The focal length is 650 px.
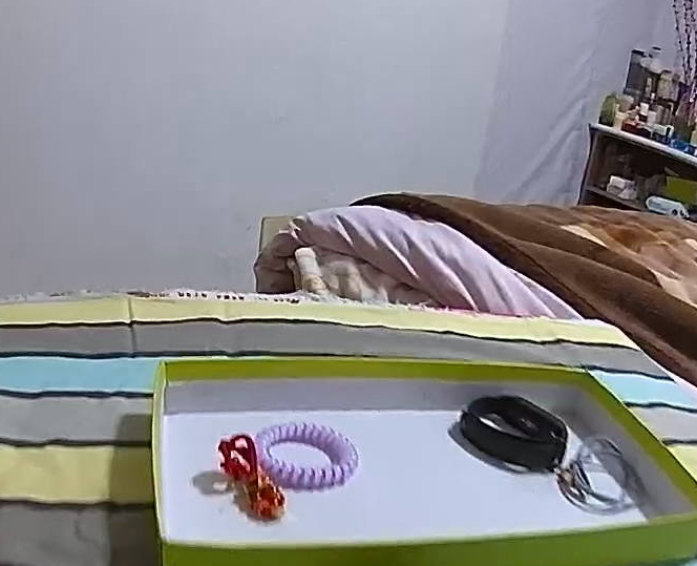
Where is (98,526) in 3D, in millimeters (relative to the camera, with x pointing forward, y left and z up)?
(253, 110, -103)

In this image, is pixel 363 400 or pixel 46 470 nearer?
pixel 46 470

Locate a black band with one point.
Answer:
(511,432)

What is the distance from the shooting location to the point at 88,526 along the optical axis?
0.825 ft

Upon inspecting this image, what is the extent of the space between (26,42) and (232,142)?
53.4 centimetres

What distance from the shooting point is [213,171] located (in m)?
1.465

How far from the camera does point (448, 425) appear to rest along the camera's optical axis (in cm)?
37.6

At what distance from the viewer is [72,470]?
28.8 cm

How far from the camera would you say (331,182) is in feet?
5.587

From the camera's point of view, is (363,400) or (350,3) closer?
(363,400)

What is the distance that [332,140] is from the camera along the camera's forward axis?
1659 mm

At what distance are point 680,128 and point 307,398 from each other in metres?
2.630

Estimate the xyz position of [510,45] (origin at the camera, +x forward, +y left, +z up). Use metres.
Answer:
(1.983, -0.527, 0.804)

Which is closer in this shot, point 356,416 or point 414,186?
point 356,416

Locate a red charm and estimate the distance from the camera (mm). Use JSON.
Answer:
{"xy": [249, 479], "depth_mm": 287}

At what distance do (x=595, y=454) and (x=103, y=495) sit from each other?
290mm

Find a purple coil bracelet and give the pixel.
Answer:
[307, 453]

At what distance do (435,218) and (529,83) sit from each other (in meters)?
1.487

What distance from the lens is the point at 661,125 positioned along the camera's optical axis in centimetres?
244.1

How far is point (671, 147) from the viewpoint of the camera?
2303 mm

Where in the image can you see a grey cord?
[600,479]
